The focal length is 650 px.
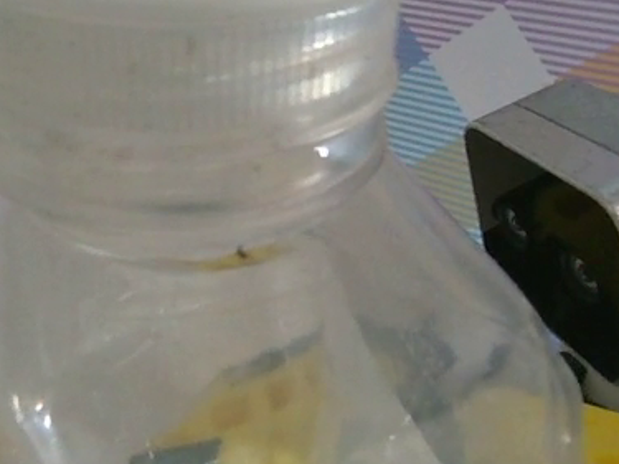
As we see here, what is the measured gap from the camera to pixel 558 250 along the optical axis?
12.0 centimetres

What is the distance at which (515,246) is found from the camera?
13.5 centimetres

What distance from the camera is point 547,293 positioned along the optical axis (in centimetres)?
13.3

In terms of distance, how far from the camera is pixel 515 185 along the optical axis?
0.123 metres

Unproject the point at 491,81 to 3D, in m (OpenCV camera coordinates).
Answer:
(0.180, -0.151, 0.657)

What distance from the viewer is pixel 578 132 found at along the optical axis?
11.1cm

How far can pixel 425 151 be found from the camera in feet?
2.311

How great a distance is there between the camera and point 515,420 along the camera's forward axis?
0.082 m

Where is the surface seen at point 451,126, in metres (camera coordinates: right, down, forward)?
(0.146, -0.111, 0.685)

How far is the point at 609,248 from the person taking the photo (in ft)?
0.342

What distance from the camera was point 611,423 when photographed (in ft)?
0.270
